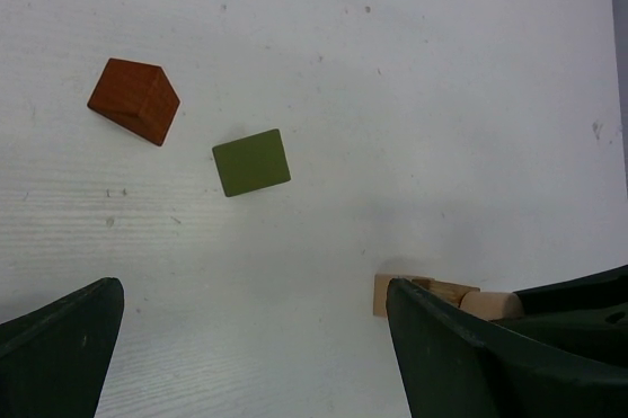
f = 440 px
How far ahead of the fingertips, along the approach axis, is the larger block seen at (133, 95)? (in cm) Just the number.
10.4
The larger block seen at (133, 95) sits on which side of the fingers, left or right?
left
